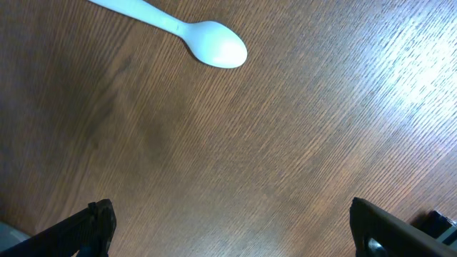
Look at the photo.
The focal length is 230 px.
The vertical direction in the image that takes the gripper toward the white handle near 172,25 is up.
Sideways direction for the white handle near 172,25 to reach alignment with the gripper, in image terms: right.
